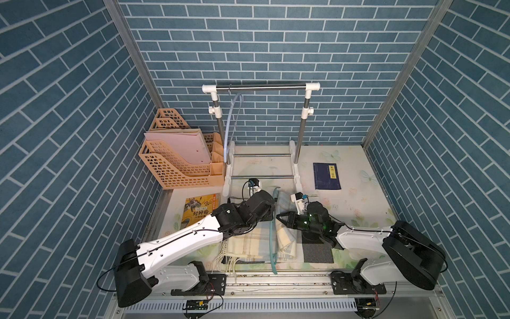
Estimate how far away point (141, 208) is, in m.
0.905
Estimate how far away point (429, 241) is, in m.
0.467
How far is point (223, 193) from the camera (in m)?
0.972
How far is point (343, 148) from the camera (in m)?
1.239
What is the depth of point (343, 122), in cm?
114.5
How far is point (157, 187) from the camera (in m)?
1.036
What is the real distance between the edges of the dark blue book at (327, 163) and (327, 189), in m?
0.165
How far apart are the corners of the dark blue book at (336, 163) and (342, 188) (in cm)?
15.8
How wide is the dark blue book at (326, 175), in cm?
13.9
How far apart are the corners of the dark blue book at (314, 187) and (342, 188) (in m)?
0.141
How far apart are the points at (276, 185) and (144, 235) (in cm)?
68.2
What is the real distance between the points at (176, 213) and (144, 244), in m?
0.565
